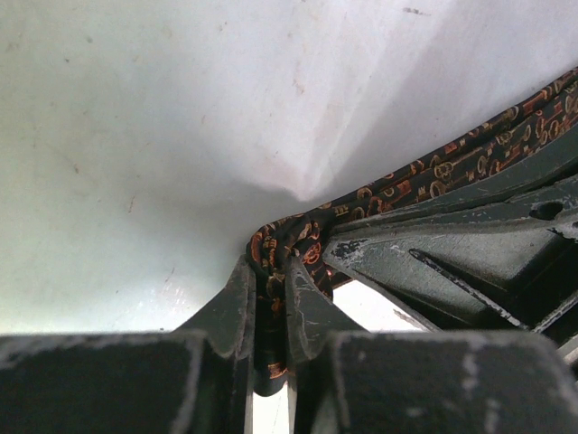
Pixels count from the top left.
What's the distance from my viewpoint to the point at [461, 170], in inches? 7.9 inches
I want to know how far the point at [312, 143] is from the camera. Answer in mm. 161 millimetres
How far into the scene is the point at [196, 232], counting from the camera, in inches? 5.6 inches
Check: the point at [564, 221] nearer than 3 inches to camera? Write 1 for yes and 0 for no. 0
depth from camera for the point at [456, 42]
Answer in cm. 19.1 centimetres
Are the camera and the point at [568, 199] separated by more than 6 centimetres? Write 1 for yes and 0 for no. 1
